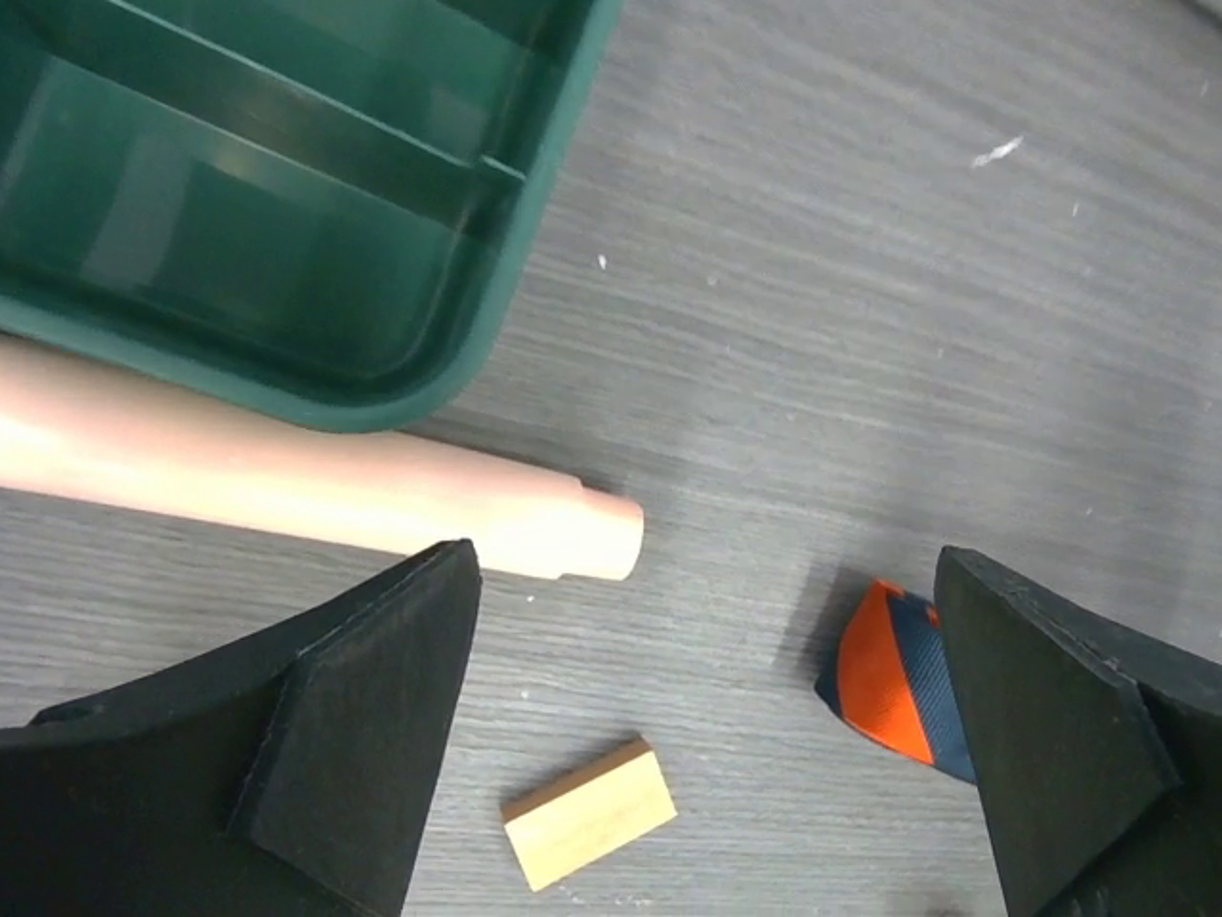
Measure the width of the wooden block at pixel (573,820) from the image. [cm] 2.7 centimeters
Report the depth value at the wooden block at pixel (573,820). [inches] 10.0 inches
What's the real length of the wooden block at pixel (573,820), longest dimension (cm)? 4.8 centimeters
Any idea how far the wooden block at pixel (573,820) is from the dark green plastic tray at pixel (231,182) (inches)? 8.2 inches
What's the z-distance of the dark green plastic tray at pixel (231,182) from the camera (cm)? 22.2 centimeters
